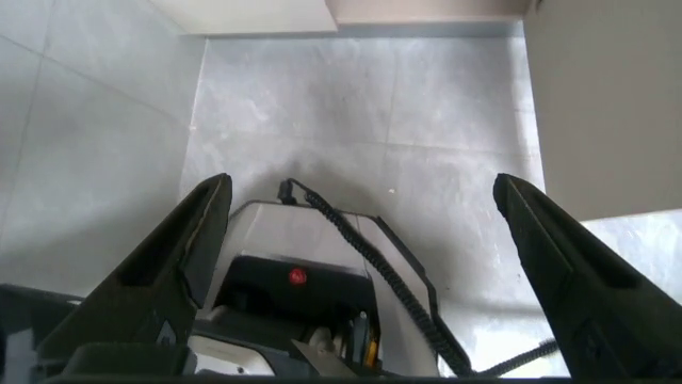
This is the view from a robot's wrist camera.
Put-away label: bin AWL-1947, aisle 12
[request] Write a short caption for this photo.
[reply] Robot's view down at a tiled floor
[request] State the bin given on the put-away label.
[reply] AWL-1947
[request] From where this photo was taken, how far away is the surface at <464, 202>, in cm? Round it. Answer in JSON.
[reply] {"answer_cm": 78}
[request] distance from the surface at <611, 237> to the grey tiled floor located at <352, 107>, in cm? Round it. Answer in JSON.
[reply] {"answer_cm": 62}
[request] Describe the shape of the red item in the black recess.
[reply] It is small and round.
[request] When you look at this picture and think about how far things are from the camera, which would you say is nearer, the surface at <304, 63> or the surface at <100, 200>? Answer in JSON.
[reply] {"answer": "surface at <100, 200>"}
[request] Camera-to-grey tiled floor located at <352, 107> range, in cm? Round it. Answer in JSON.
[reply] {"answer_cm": 88}
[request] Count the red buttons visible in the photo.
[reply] One
